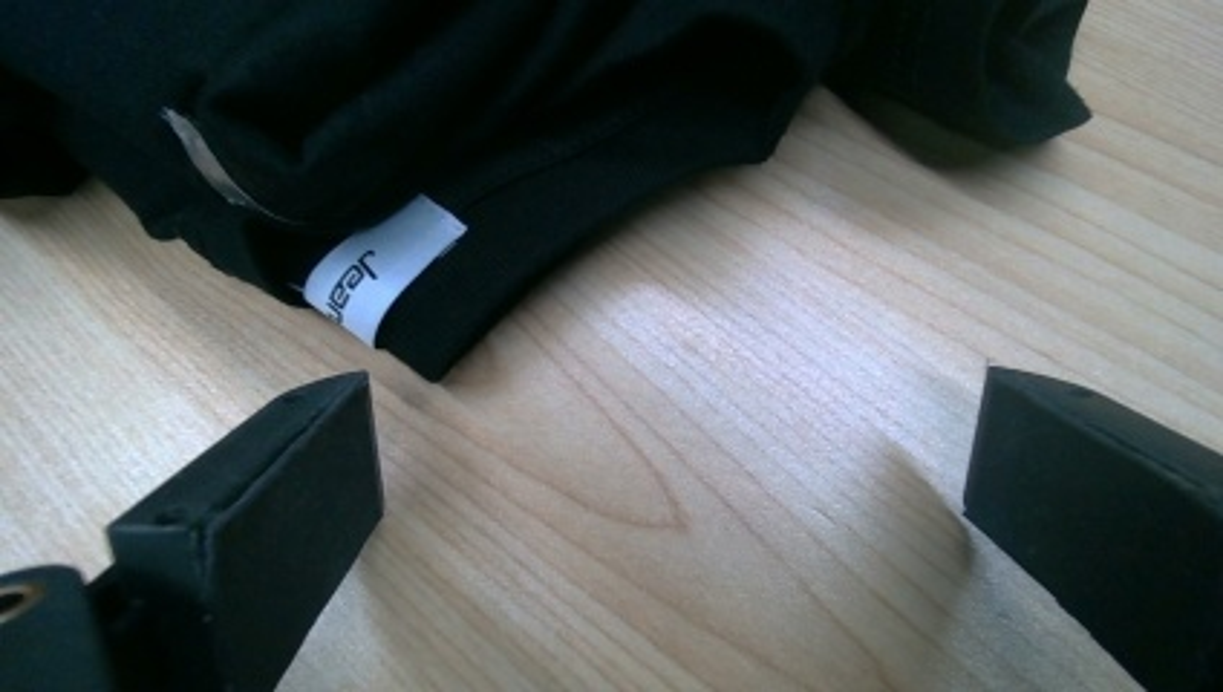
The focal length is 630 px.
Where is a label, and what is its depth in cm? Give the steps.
Pixel: (382, 266)
Opposite edges: (332, 319), (431, 199)
Size in the image = √((431 - 332)² + (319 - 199)²) = 156 px
True size ≈ 2.5 cm
Depth = focal length · true size / size in the image = 630 · 2.5 / 156 = 10.1 cm
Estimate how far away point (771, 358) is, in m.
0.110
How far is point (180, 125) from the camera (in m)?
0.081
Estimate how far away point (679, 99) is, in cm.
11.5
